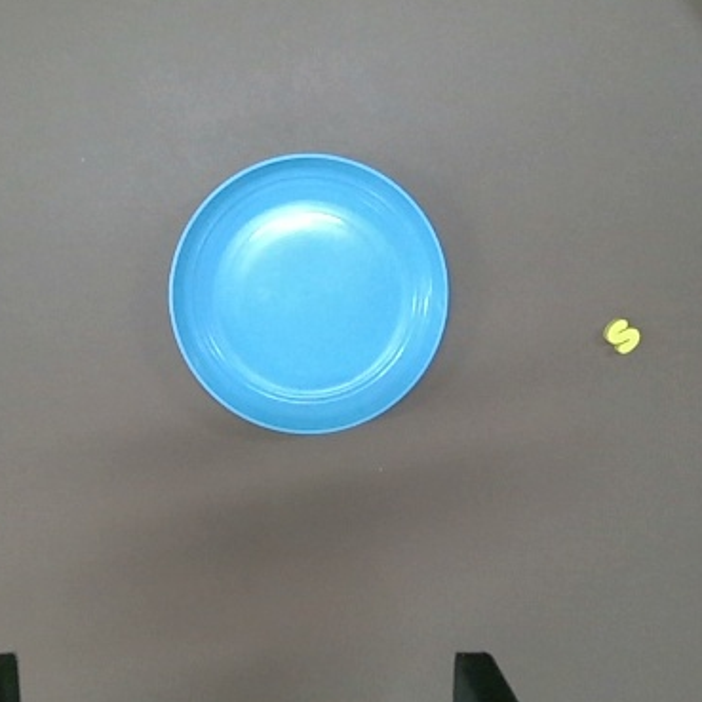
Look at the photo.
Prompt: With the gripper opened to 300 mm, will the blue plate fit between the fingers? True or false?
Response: True.

